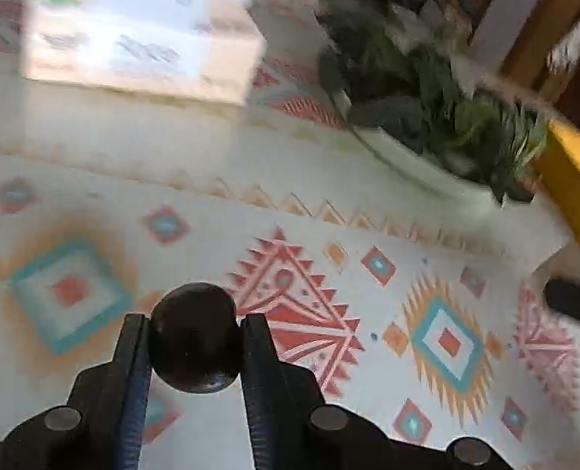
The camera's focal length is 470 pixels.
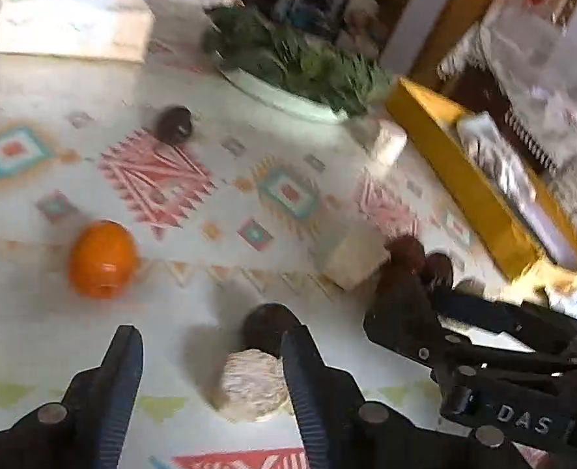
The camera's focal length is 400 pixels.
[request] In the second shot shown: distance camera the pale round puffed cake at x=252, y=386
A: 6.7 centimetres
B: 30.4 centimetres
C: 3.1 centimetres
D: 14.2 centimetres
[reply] D: 14.2 centimetres
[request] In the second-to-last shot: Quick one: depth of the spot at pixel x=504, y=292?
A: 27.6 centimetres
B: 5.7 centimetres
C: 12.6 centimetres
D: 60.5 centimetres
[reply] A: 27.6 centimetres
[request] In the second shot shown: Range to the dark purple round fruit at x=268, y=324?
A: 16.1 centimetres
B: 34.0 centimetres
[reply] A: 16.1 centimetres
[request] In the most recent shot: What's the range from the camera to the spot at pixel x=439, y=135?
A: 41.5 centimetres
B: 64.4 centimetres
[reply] A: 41.5 centimetres
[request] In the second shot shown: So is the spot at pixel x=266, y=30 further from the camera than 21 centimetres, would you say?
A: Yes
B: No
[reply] A: Yes
